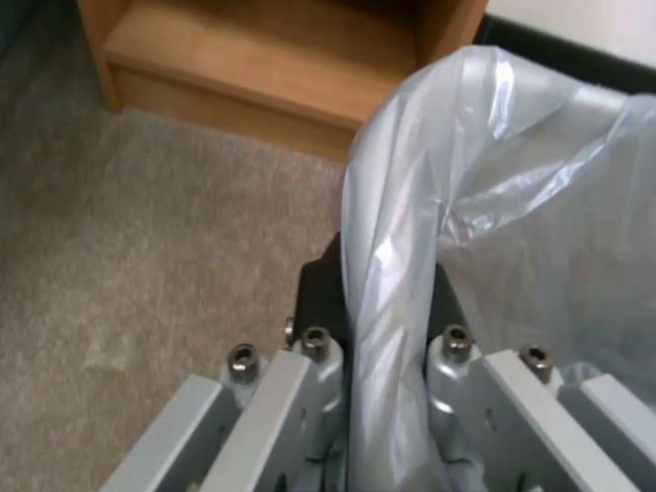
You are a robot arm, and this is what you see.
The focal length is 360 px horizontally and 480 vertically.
Question: From this vantage point, how far off is point (154, 317) (centimeters)? Leave out the unit.
Answer: 34.8

Question: Depth of point (106, 212) from the viewer (centimeters)? Leave out the unit.
Answer: 38.1

Question: How far from the camera would you say point (105, 308) is (centimeters)? Leave out the unit.
Answer: 34.3

